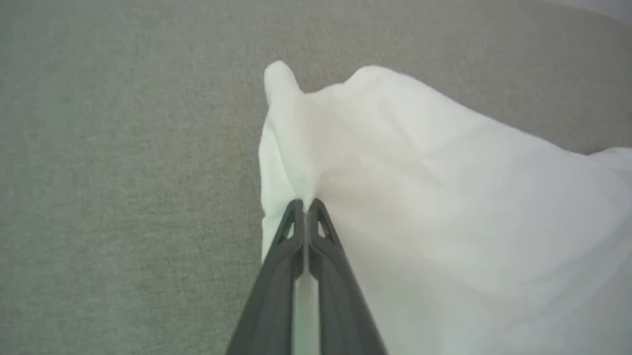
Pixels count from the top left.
How far off is the spot at (132, 85) from whoever took this picture?
Options: 15.4 centimetres | 9.7 centimetres
15.4 centimetres
How far is the spot at (569, 113) to the spot at (184, 124)?
Options: 60.0 centimetres | 35.7 centimetres
35.7 centimetres
Can you measure the spot at (132, 85) to the spot at (121, 311)?
Options: 13.4 centimetres | 36.0 centimetres | 22.0 centimetres | 58.9 centimetres
13.4 centimetres
Which is nearer to the camera, would you say: the spot at (290, 71) or the spot at (234, 155)?
Options: the spot at (234, 155) | the spot at (290, 71)
the spot at (234, 155)
